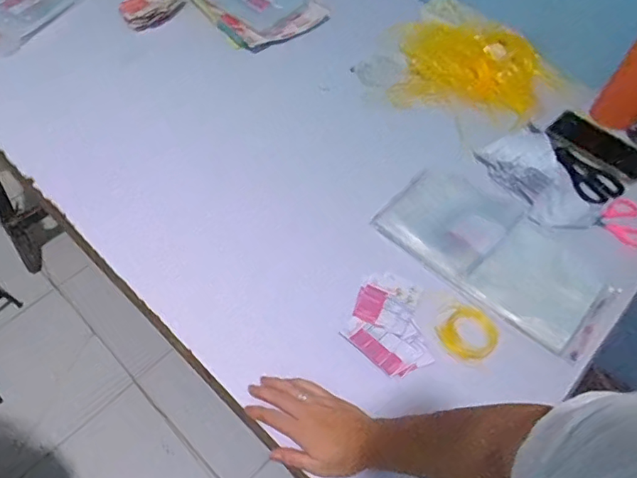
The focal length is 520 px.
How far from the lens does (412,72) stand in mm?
1051

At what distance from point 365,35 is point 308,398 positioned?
76.4 cm

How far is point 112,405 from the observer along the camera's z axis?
1.33 metres

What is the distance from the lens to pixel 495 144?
0.92 meters

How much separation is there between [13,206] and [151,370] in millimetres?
584

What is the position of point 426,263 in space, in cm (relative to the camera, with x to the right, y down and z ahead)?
(15.9, 3.7, 79.6)

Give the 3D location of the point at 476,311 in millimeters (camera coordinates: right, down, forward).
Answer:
(218, 101, 751)

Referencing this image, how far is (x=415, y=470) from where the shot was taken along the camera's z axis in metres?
0.55

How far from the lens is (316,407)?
62.3cm

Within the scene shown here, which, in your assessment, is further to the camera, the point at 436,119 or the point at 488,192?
the point at 436,119

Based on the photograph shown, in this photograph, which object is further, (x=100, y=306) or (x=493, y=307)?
(x=100, y=306)

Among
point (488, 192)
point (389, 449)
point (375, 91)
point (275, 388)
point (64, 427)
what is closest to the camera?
point (389, 449)

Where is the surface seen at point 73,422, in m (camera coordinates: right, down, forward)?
(-0.671, 0.505, 1.361)

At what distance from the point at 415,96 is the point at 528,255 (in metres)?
0.42

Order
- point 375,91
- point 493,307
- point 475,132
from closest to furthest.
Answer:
point 493,307 < point 475,132 < point 375,91

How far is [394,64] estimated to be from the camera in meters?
1.06

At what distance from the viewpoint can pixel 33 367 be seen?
1438 mm

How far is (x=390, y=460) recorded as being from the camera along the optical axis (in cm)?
56.8

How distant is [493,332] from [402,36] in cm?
60.8

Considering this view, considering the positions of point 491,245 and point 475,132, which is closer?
point 491,245

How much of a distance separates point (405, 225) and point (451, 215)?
2.77 inches

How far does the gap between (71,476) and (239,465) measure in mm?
418

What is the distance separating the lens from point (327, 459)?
0.60 meters
